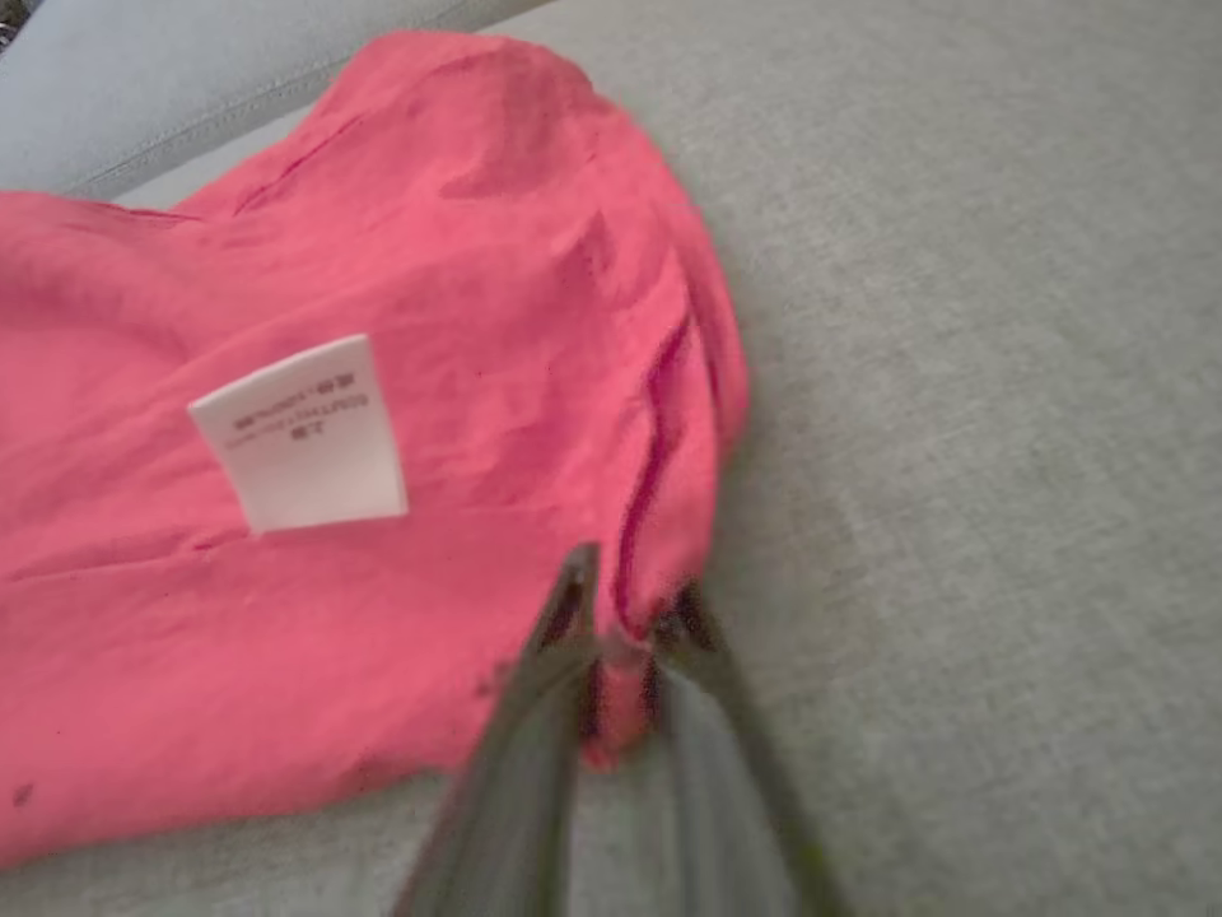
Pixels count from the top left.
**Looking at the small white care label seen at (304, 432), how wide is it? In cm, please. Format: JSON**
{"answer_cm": 2.7}

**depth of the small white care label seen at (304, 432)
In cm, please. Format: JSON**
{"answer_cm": 9.9}

